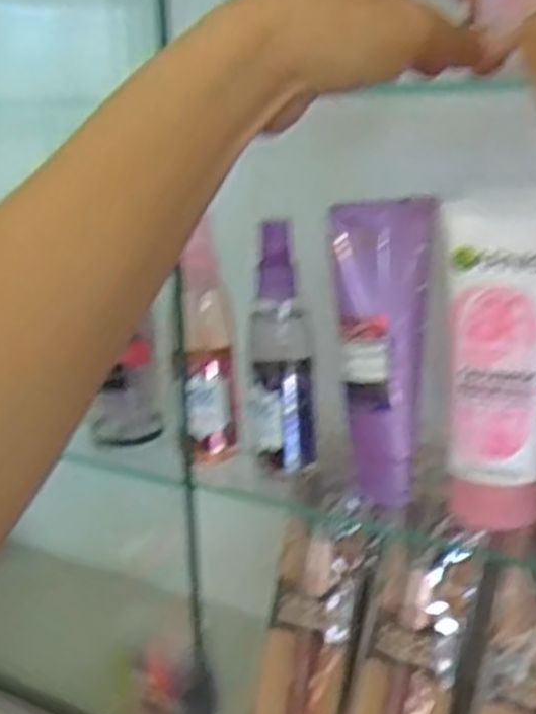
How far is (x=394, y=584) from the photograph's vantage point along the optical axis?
49.3 centimetres

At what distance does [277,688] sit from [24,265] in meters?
0.401

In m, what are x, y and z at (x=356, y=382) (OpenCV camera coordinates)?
(0.045, 0.013, 0.391)

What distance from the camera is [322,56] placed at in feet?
0.875

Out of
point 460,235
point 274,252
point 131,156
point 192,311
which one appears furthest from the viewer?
point 192,311

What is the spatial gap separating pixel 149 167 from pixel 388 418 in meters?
0.205

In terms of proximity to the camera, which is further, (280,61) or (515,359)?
(515,359)

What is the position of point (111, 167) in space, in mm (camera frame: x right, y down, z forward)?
(-49, -59, 239)

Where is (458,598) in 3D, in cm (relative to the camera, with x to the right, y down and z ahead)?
(11.9, 15.0, 47.6)

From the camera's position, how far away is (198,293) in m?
0.444

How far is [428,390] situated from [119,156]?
219 millimetres

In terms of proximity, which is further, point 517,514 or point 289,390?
point 289,390

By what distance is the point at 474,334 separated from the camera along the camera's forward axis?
35.4 cm

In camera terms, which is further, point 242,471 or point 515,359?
point 242,471

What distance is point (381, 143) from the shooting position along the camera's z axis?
1.541ft

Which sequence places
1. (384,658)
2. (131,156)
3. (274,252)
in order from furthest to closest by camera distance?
1. (384,658)
2. (274,252)
3. (131,156)

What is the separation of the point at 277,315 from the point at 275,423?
0.194ft

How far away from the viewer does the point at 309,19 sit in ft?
0.846

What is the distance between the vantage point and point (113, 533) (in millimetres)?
783

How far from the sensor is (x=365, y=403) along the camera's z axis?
0.398 m

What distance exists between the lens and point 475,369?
35.7 cm

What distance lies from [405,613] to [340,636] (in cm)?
5.2

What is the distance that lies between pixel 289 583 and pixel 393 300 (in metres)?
0.246
